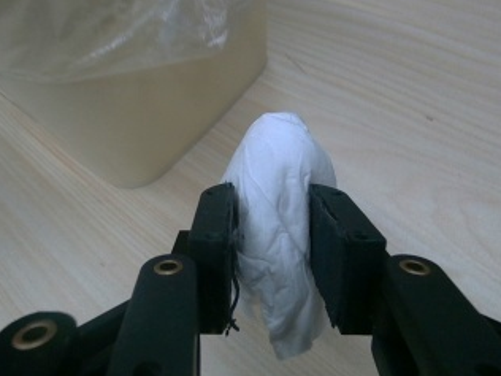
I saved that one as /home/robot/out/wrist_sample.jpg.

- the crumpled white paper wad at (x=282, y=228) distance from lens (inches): 3.8
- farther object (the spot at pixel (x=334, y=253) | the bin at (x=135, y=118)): bin at (x=135, y=118)
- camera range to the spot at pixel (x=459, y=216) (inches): 6.7
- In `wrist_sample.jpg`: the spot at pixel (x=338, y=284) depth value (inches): 3.0
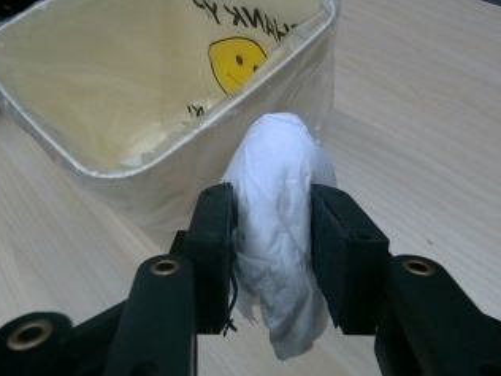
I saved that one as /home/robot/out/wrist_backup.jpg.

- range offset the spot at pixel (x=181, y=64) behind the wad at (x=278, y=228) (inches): 8.1
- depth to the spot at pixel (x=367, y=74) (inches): 13.9
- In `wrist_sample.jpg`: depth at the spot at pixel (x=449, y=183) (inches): 7.1
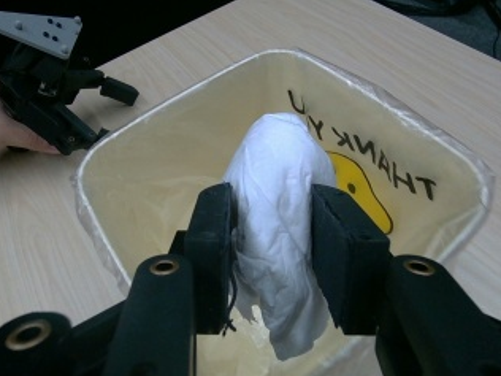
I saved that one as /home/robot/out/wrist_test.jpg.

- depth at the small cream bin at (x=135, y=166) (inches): 8.2
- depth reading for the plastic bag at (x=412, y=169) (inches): 7.3
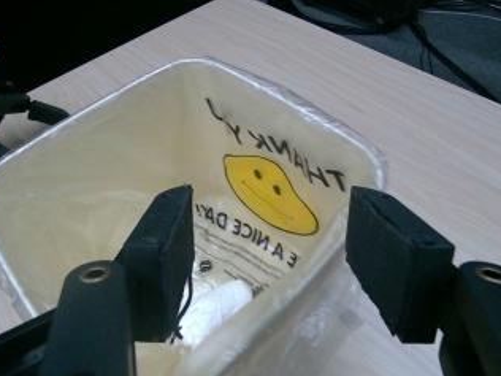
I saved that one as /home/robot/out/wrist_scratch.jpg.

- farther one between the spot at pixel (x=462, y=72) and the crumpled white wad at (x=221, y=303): spot at pixel (x=462, y=72)
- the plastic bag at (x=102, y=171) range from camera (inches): 8.8
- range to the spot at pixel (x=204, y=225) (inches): 12.0
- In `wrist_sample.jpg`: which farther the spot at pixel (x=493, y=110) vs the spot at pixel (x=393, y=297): spot at pixel (x=493, y=110)
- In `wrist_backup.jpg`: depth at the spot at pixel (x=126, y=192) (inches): 5.5
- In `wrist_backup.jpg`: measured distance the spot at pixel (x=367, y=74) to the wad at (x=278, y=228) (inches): 12.1
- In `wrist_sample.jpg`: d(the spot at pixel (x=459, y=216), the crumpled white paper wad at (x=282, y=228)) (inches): 4.7
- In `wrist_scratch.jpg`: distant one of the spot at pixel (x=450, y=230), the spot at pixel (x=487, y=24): spot at pixel (x=487, y=24)
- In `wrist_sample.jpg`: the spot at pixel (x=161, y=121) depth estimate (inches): 6.8
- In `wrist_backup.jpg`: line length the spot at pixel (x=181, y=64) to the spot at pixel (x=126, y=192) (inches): 7.7
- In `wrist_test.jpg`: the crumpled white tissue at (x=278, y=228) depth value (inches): 3.8
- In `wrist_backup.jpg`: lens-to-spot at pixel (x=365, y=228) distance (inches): 3.0
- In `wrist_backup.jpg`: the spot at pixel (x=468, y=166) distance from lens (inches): 11.3
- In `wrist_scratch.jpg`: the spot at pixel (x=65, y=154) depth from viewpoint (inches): 7.8
